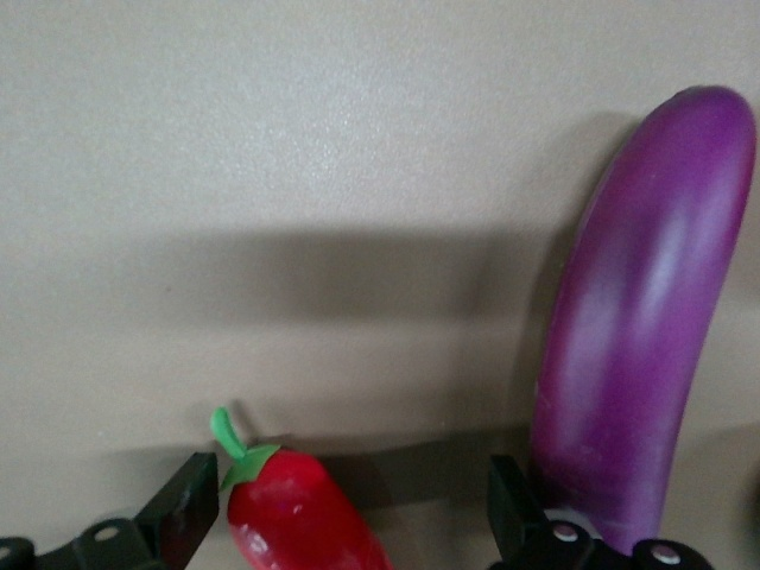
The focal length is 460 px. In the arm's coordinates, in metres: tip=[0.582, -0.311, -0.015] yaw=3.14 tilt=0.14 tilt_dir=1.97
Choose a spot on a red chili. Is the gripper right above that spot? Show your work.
Red chili: at (293, 521)
Spot straight below the gripper: (354, 464)
Error right in the picture ≈ -0.017 m
Error up in the picture ≈ 0.003 m
Picture right, in the arm's axes = (cos(yaw), sin(yaw)) = (cos(3.14), sin(3.14)) = (-1.000, 0.002)
Picture up, in the arm's axes = (-sin(yaw), cos(yaw)) = (-0.002, -1.000)
Move = error right × picture right + error up × picture up = -0.017 × (-1.000, 0.002) + 0.003 × (-0.002, -1.000) = (0.017, -0.003) m
Target = tip + move = (0.582, -0.311) + (0.017, -0.003) = (0.599, -0.314) m
Length of the move = √(0.017² + (-0.003)²) = 0.017 m
Lined up (within 0.02 m)? 0.017 < 0.02, so yes
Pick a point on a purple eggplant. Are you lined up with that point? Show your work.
Purple eggplant: at (647, 264)
Spot straight below the gripper: (354, 464)
Error right in the picture ≈ 0.076 m
Error up in the picture ≈ 0.076 m
Picture right, in the arm's axes = (cos(yaw), sin(yaw)) = (cos(3.14), sin(3.14)) = (-1.000, 0.002)
Picture up, in the arm's axes = (-sin(yaw), cos(yaw)) = (-0.002, -1.000)
Move = error right × picture right + error up × picture up = 0.076 × (-1.000, 0.002) + 0.076 × (-0.002, -1.000) = (-0.076, -0.076) m
Target = tip + move = (0.582, -0.311) + (-0.076, -0.076) = (0.506, -0.387) m
Length of the move = √((-0.076)² + (-0.076)²) = 0.107 m
Lined up (within 0.02 m)? 0.107 ≥ 0.02, so no
